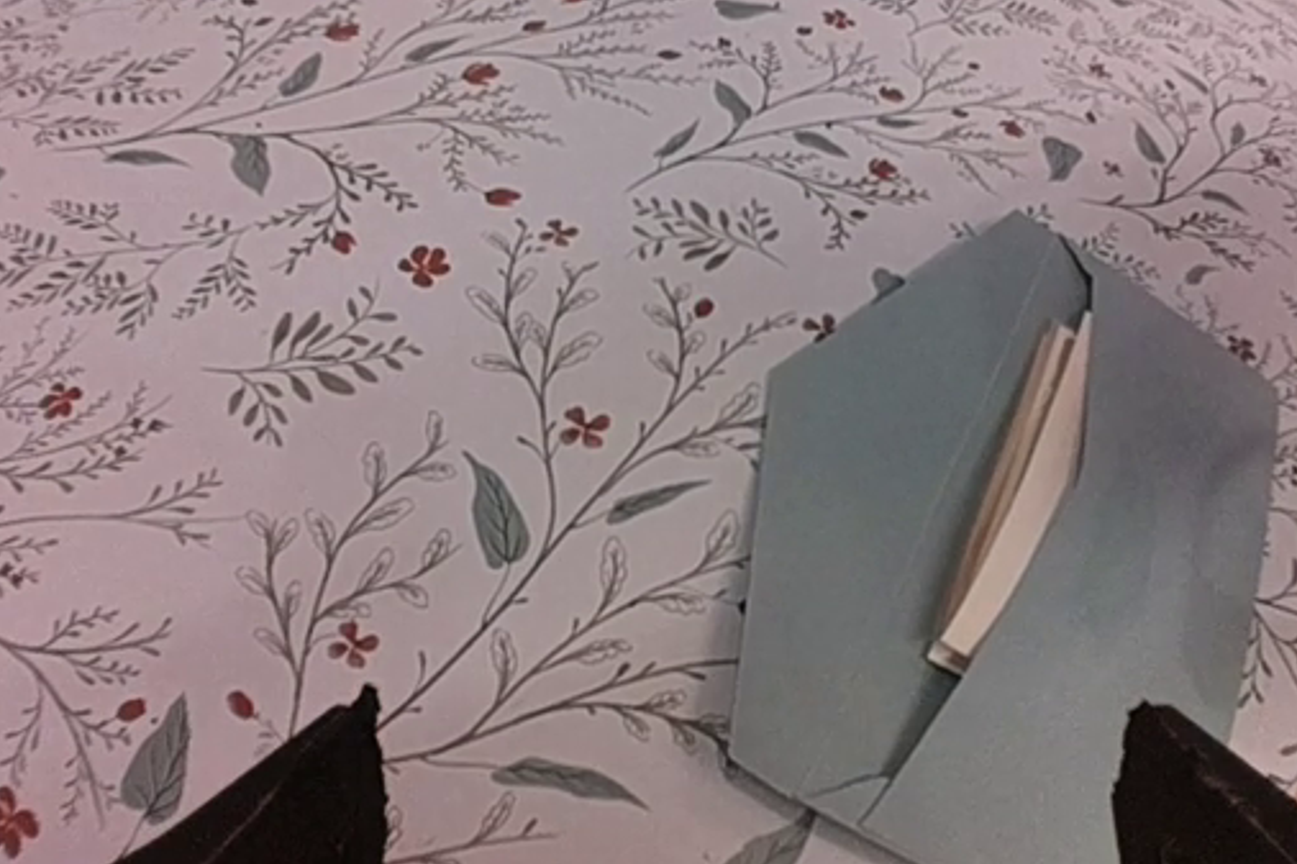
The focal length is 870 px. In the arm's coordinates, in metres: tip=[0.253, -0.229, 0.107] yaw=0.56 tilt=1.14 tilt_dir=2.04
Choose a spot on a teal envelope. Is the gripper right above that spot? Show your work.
Teal envelope: pixel (980, 772)
Where the gripper would land: (668, 844)
Gap right in the picture ~ 0.071 m
Gap up in the picture ~ 0.015 m
Picture right, in the arm's axes = (cos(yaw), sin(yaw)) = (cos(0.56), sin(0.56)) = (0.847, 0.531)
Picture up, in the arm's axes = (-sin(yaw), cos(yaw)) = (-0.531, 0.847)
Move = gap right * picture right + gap up * picture up = 0.071 * (0.847, 0.531) + 0.015 * (-0.531, 0.847) = (0.052, 0.050) m
New position = tip + move = (0.253, -0.229) + (0.052, 0.050) = (0.305, -0.179) m
Distance to move = sqrt(0.052**2 + 0.050**2) = 0.072 m
Lined up (within 0.02 m)? 0.072 >= 0.02, so no
